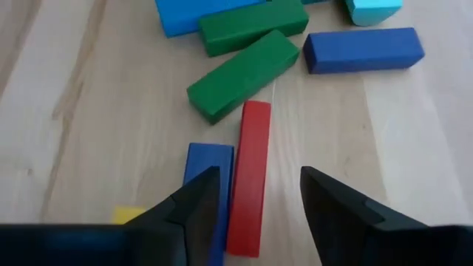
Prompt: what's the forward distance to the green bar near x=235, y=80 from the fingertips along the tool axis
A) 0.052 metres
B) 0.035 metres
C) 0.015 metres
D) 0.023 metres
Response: A

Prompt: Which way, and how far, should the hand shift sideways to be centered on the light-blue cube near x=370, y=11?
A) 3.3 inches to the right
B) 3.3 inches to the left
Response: A

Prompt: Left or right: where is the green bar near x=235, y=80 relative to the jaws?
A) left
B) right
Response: A

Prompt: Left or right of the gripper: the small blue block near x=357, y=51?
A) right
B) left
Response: A

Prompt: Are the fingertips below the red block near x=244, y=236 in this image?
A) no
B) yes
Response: A

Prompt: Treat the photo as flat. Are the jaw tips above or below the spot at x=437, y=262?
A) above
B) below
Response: A

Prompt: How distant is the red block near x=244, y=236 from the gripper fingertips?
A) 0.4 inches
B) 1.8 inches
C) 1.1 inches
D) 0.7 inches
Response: C

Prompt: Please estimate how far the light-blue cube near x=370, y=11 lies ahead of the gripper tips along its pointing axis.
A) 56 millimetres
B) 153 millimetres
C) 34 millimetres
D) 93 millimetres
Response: D

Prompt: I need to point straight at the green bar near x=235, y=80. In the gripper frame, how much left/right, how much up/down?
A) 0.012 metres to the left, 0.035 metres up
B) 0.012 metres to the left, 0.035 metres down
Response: A

